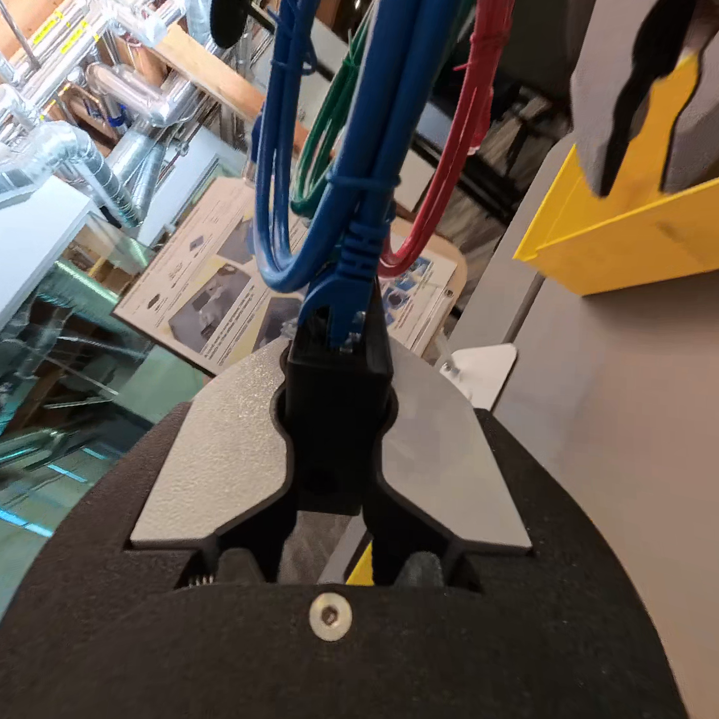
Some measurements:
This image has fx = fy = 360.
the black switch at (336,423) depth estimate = 8.9 cm
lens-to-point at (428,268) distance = 48.1 cm
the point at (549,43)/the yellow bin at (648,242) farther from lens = the point at (549,43)
